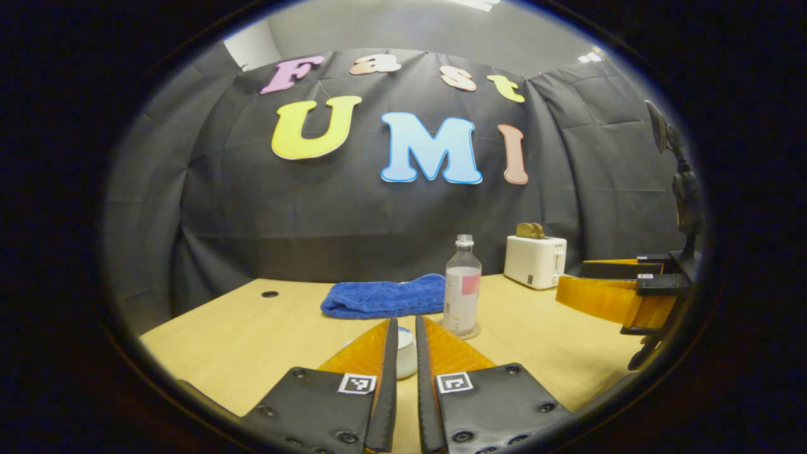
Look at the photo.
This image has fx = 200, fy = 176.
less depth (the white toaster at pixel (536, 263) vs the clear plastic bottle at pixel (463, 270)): The clear plastic bottle.
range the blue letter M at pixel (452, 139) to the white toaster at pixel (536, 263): 59.0 centimeters.
